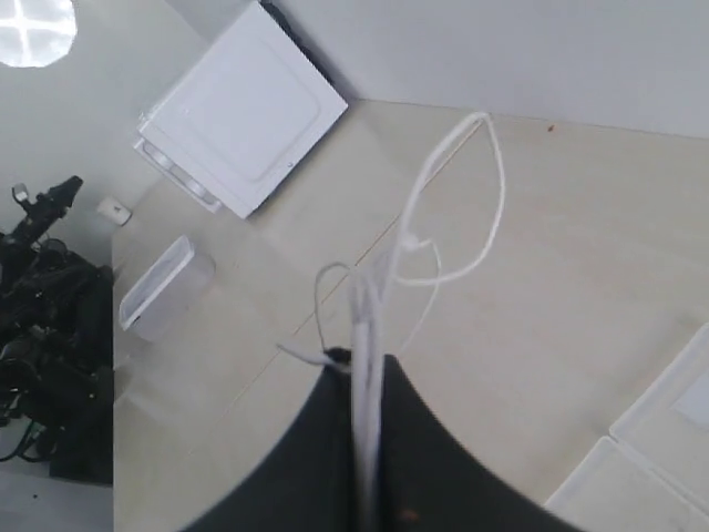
what depth is the surface at x=474, y=320 at
No need to be exact.
49 cm

I need to know if the surface at x=319, y=125 is closer than 200 cm to the camera. Answer yes or no.
yes

What's the straight distance from the surface at x=615, y=92 over to the surface at x=229, y=78? No need to be exact.
66 cm

What's farther from the viewpoint: the surface at x=615, y=92 or the surface at x=229, y=78?
the surface at x=229, y=78

The surface at x=319, y=125 and the surface at x=585, y=273: distance? No need to be exact.
69 cm

Report the depth value at the surface at x=350, y=79. No need to be exact.
101 cm

